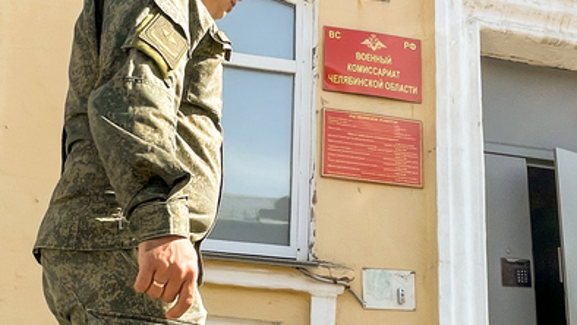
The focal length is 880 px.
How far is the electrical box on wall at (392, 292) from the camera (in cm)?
490.6
